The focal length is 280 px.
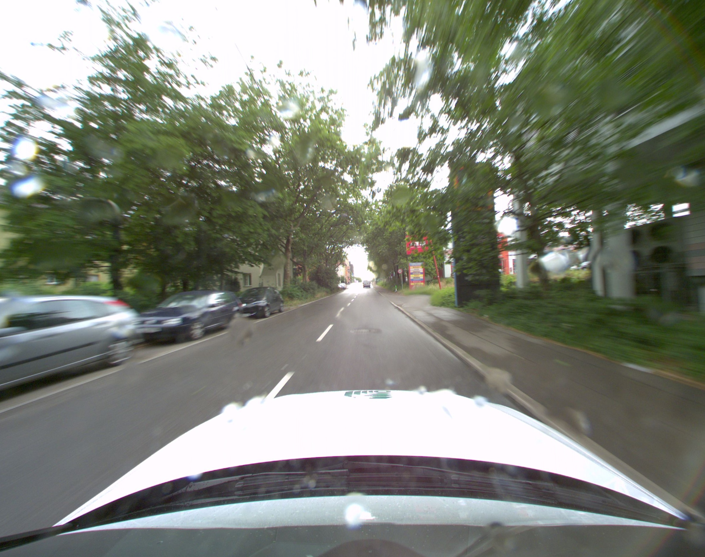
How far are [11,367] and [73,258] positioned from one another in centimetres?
1305

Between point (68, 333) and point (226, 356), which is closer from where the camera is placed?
point (68, 333)

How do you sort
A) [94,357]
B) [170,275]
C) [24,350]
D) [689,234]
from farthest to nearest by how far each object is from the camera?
[170,275]
[689,234]
[94,357]
[24,350]

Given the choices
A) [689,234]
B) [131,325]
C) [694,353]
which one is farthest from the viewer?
[689,234]

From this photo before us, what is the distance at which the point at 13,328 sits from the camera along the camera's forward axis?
4287 mm

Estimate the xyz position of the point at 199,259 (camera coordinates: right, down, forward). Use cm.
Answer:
(-1109, -132, 2115)

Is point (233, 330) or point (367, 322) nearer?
point (233, 330)

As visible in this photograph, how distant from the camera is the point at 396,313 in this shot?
14472 mm

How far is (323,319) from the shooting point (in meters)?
12.2

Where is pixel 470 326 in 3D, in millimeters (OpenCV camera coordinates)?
(3695, 1467, 8662)

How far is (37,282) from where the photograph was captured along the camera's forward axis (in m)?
13.2

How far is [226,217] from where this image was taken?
16.2 metres

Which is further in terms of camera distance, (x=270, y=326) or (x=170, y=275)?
(x=170, y=275)

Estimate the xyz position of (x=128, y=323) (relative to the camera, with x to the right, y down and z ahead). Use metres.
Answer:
(-4.71, 0.94, 6.19)

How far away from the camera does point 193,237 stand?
15.5 meters

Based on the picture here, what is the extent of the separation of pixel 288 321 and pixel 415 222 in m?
7.01

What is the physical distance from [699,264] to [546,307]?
8704 mm

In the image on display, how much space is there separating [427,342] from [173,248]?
1689 cm

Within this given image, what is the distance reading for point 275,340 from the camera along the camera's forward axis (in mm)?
7974

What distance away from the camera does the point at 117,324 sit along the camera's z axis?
601 centimetres

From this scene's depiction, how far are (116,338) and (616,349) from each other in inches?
369

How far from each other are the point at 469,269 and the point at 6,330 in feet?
43.6

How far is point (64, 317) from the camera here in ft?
19.1
